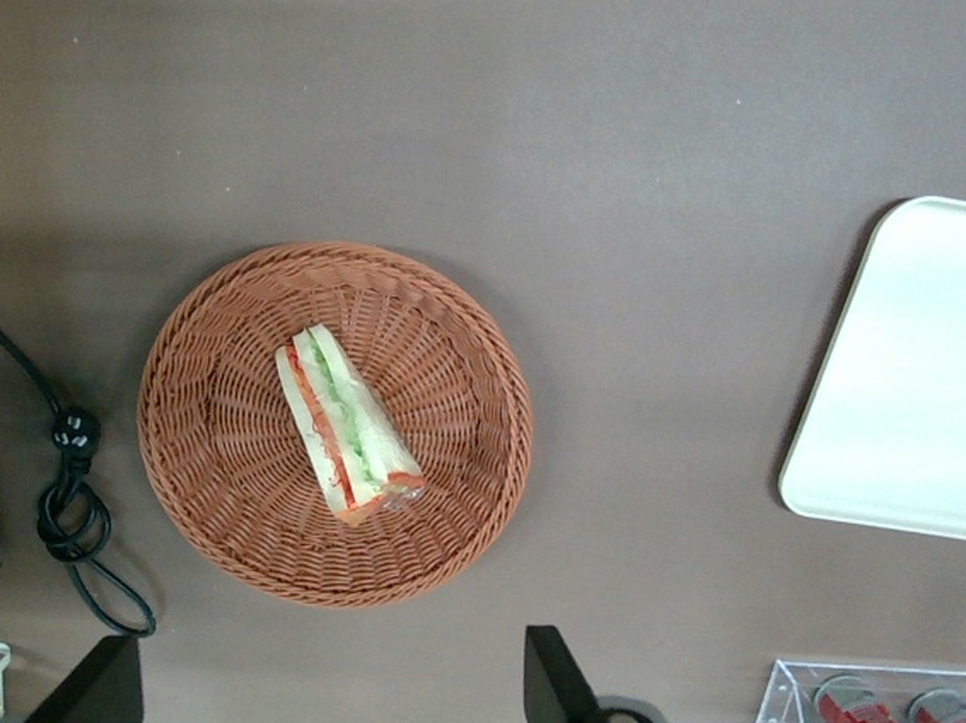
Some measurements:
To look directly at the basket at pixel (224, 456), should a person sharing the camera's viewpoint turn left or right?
Left.
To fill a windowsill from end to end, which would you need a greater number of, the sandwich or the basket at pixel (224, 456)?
The sandwich.
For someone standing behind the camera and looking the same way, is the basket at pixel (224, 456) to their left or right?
Left.
